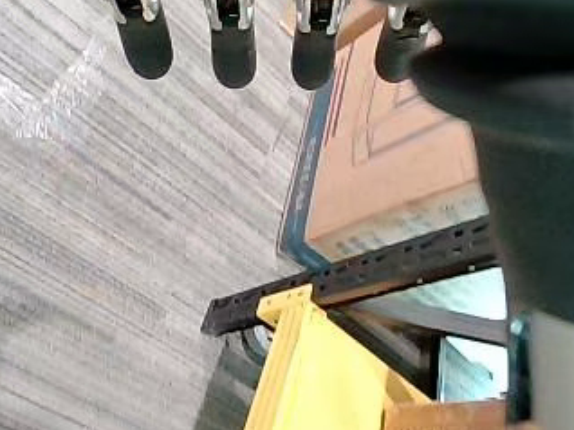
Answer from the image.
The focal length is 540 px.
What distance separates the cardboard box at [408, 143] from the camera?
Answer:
778 millimetres.
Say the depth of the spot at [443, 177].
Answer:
695 millimetres.
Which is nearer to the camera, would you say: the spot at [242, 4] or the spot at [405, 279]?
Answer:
The spot at [242, 4].
